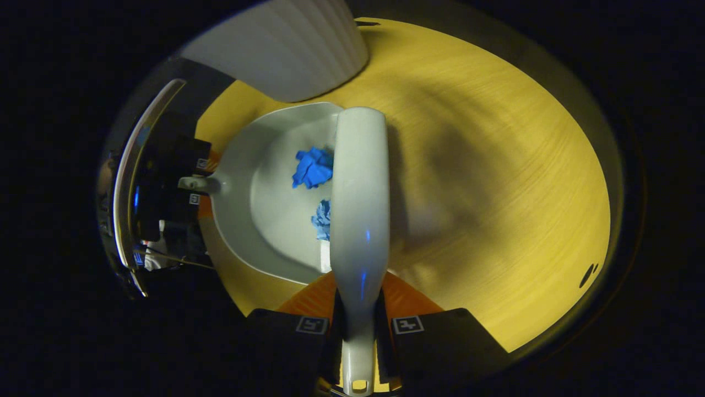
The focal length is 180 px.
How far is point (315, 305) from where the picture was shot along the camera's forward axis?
0.256ft

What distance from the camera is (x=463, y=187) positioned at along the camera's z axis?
14.6 centimetres

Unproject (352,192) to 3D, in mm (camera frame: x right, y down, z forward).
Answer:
(-1, -6, 85)

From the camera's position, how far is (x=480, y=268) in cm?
13.7

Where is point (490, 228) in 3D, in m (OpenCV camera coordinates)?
(0.137, 0.029, 0.136)

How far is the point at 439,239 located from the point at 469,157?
3.85 inches

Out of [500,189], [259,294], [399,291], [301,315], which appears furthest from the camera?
[259,294]

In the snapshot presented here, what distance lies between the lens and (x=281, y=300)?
0.22 m

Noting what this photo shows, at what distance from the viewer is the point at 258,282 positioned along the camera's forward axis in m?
0.23

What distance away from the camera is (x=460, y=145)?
145 millimetres

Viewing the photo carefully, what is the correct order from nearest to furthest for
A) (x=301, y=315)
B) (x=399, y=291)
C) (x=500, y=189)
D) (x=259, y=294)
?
1. (x=301, y=315)
2. (x=399, y=291)
3. (x=500, y=189)
4. (x=259, y=294)

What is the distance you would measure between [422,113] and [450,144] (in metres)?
0.05

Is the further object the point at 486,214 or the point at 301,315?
the point at 486,214

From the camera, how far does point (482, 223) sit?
139mm

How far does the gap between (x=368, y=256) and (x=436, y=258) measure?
0.11m

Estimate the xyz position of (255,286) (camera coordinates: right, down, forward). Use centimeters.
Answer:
(-16.9, 16.3, 23.7)

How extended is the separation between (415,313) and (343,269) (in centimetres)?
4.5

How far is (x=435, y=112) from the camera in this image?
153 mm

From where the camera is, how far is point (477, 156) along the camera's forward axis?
140 mm

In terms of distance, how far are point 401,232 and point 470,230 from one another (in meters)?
0.07

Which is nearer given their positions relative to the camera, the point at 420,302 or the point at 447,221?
the point at 420,302

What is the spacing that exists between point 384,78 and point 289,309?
267mm

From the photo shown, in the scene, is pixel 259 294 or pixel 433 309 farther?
pixel 259 294
